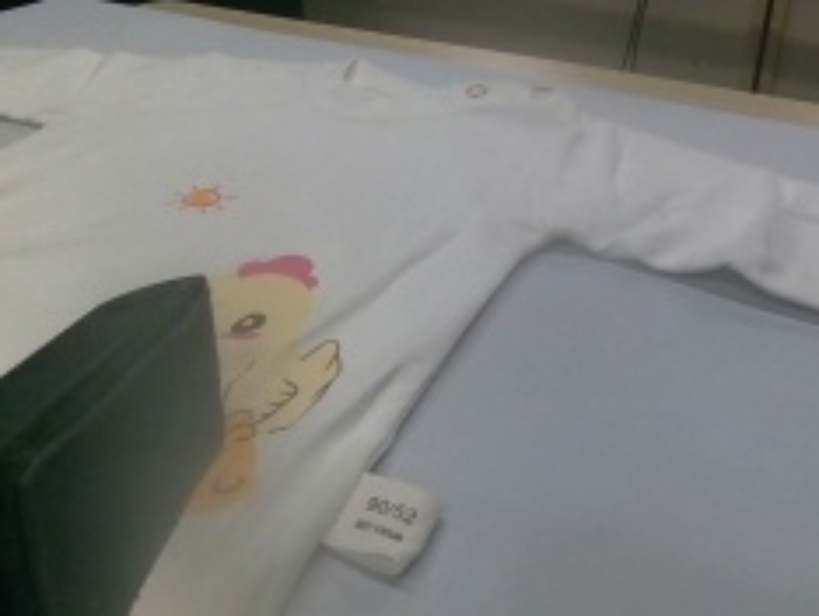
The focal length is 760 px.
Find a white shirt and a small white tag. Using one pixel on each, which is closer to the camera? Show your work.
White shirt: pixel (85, 267), depth ~ 27.9 cm
Small white tag: pixel (383, 523), depth ~ 18.3 cm
Depths: 18.3 < 27.9
Answer: small white tag
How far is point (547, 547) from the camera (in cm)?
18.3
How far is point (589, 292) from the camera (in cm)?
27.6
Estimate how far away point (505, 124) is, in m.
0.395
